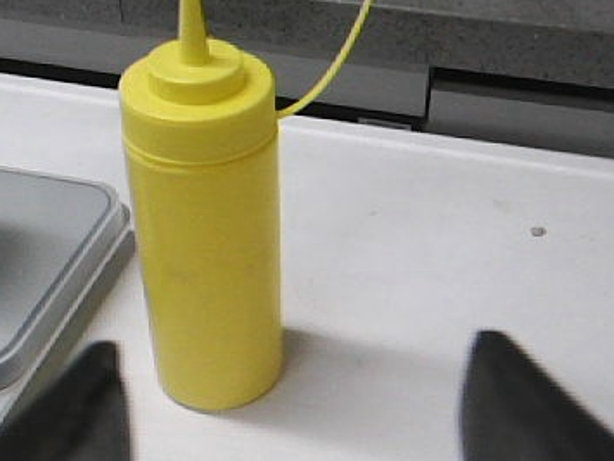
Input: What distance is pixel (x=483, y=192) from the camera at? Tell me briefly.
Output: That's 54.4 centimetres.
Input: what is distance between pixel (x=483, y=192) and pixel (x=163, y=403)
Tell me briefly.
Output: approx 24.7 centimetres
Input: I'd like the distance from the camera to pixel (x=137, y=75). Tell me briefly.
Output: Pixel (x=137, y=75) sits about 32.7 centimetres away.
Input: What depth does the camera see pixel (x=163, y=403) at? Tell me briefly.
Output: Roughly 41.3 centimetres.
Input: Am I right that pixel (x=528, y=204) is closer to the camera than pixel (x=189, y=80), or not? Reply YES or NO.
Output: NO
